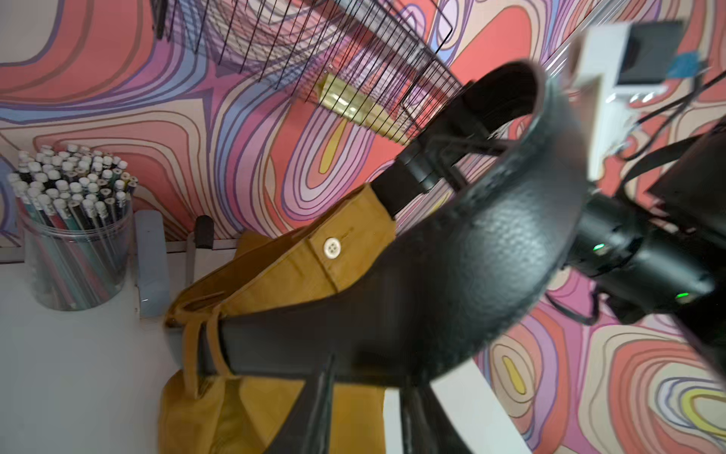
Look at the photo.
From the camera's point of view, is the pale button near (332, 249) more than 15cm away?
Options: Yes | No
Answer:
Yes
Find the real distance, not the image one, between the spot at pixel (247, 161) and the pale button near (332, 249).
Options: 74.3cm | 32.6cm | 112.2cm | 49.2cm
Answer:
32.6cm
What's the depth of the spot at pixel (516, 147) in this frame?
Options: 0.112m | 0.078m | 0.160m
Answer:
0.078m
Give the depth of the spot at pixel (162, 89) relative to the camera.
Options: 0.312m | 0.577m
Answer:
0.312m
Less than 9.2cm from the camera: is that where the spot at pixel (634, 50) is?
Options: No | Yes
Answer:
No
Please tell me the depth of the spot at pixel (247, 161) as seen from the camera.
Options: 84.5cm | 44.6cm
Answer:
44.6cm
